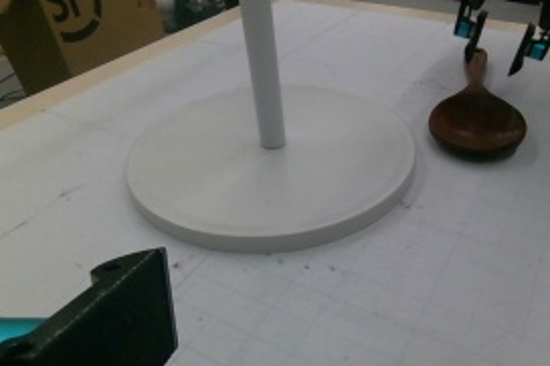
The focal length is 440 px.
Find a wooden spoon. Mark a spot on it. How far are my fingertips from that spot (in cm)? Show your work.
Where the fingertips would meet: at (379, 267), depth ≈ 11.2 cm
Wooden spoon: at (478, 126), depth ≈ 32.6 cm
Ahead = object depth - fingertip depth = 32.6 - 11.2 = 21.4 cm
Right of the fingertips ≈ 9.4 cm
Down from the fingertips ≈ -9.2 cm
Straight-line distance = √(ahead² + right² + down²) = √(21.4² + 9.4² + (-9.2)²) = 25.1 cm
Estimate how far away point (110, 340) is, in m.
0.071
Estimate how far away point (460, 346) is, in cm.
20.4
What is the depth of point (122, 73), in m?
0.460
